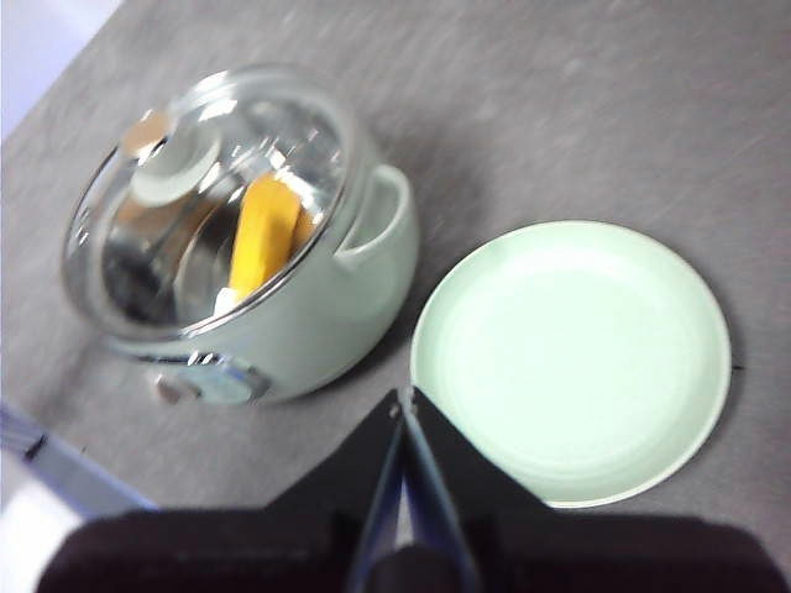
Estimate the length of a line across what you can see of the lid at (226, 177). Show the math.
Real size ≈ 23.3 cm
Edge pixels: (114, 334), (301, 75)
Apparent size = √((301 - 114)² + (334 - 75)²) = 319 px
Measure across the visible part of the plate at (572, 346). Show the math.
Real size ≈ 20.0 cm
Edge pixels: (476, 249), (686, 459)
Apparent size = √((686 - 476)² + (459 - 249)²) = 297 px
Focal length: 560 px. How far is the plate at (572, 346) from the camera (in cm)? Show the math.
Depth = focal length · real size / apparent size = 560 · 20.0 / 297 = 37.7 cm
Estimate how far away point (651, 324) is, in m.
0.374
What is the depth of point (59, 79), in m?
0.951
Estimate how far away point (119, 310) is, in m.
0.389
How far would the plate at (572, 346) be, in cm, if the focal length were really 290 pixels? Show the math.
Depth = focal length · real size / apparent size = 290 · 20.0 / 297 = 19.5 cm
